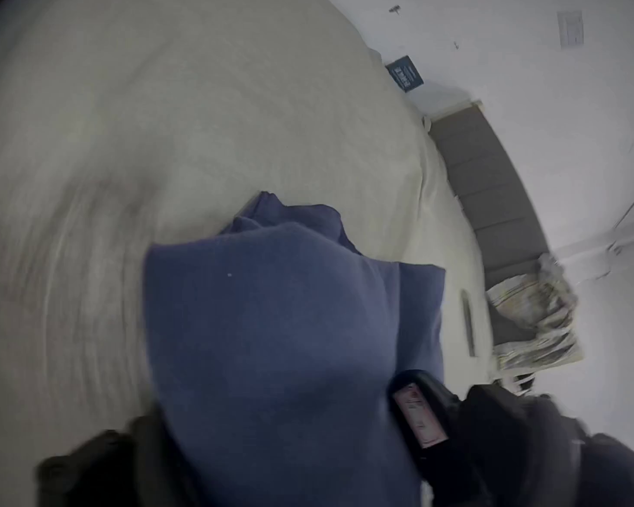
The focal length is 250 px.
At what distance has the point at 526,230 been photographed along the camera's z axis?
0.629 meters

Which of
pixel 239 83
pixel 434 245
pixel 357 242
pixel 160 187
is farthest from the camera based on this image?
pixel 434 245

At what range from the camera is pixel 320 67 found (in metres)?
0.239

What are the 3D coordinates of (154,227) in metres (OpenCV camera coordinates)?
(-0.064, -0.011, 0.084)

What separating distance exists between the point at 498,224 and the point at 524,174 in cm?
125.1

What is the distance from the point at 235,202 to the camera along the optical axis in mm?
118

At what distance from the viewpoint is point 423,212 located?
0.378 meters

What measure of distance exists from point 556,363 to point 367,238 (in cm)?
77.7

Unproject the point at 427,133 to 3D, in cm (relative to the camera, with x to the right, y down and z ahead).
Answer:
(44.4, -52.1, 89.7)

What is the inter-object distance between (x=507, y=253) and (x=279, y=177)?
32.62 inches

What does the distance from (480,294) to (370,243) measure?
23.92 inches

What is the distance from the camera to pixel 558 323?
1.501 feet

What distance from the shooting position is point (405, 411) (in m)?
0.119

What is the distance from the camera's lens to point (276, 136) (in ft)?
0.502

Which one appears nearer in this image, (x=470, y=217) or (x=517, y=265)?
(x=517, y=265)

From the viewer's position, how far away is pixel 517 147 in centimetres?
115.4

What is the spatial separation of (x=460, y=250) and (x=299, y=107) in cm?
55.6

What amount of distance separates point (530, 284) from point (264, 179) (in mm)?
815

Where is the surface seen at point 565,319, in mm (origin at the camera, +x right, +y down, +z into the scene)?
(720, 181, 446)

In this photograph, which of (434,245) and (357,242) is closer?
(357,242)

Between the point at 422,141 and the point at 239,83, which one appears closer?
the point at 239,83

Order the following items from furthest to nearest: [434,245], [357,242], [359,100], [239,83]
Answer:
1. [434,245]
2. [359,100]
3. [357,242]
4. [239,83]

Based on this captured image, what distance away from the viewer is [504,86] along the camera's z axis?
0.800 m
